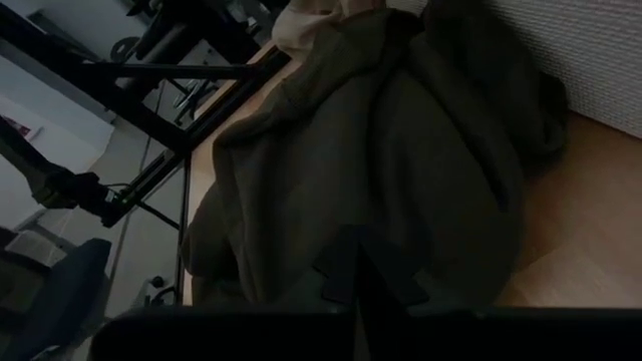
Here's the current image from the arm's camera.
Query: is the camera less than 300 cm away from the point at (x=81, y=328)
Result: yep
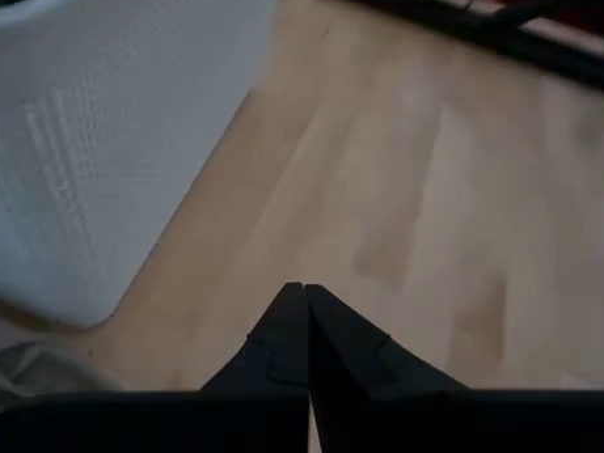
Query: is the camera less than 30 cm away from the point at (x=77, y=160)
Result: yep
